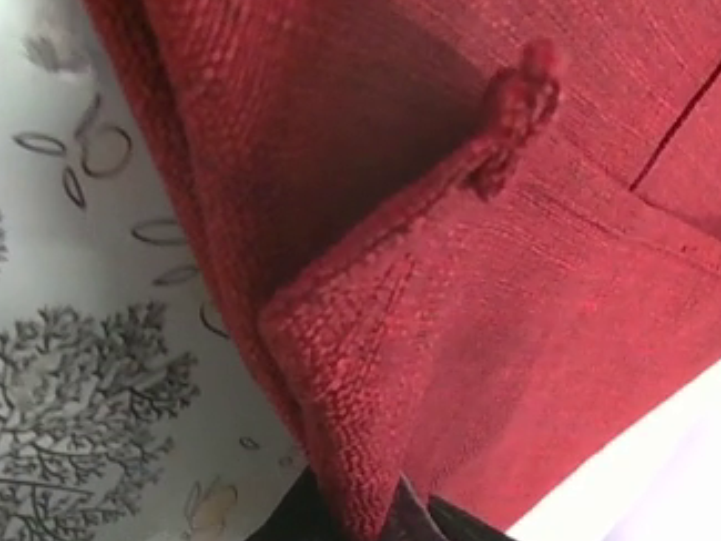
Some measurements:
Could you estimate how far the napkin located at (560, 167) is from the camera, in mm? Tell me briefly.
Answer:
Approximately 155 mm.
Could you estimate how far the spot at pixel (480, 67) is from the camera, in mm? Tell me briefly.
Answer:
Approximately 120 mm.
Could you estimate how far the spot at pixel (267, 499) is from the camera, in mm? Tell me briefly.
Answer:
Approximately 156 mm.
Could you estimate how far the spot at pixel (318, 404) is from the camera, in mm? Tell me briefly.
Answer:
Approximately 104 mm.
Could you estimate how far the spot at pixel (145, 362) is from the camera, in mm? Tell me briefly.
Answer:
Approximately 107 mm.
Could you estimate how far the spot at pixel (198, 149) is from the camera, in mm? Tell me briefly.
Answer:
Approximately 87 mm.
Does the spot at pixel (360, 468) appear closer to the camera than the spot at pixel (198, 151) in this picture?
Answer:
No.
